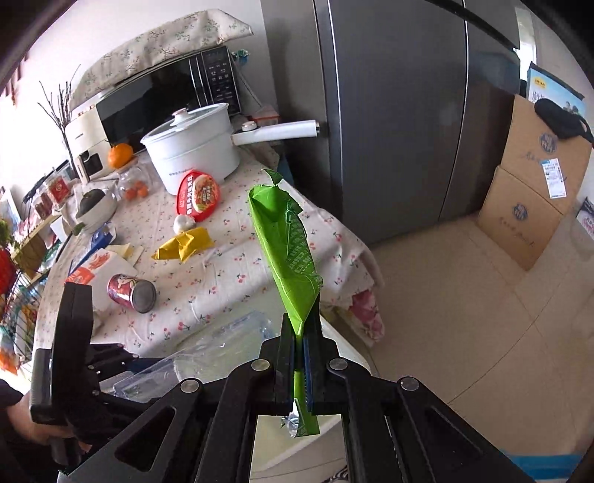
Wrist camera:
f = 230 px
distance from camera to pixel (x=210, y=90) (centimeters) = 49.1
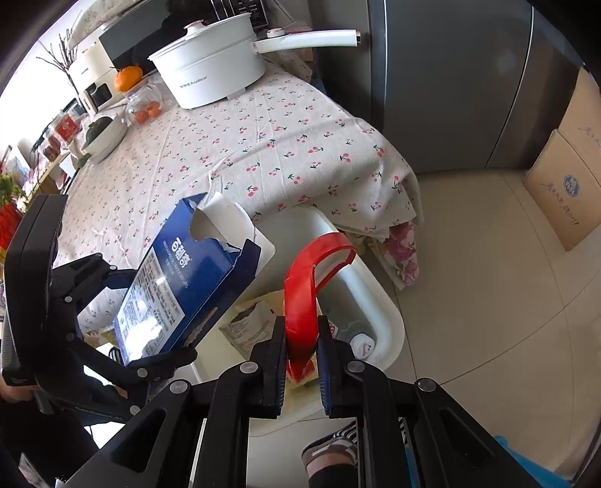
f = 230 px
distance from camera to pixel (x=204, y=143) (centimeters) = 31.2
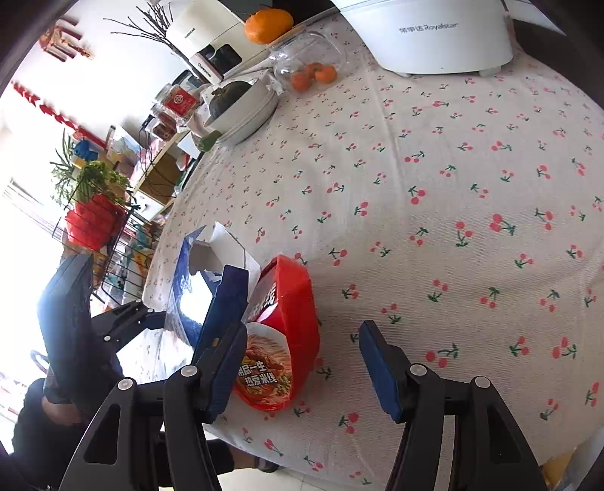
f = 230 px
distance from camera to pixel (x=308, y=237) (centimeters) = 19.0
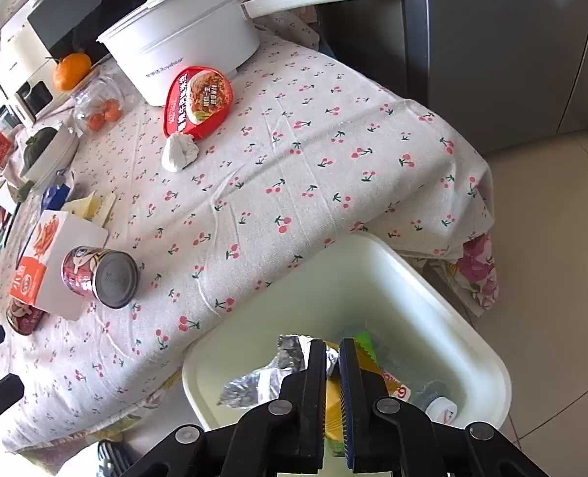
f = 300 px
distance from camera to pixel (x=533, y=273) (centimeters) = 41.7
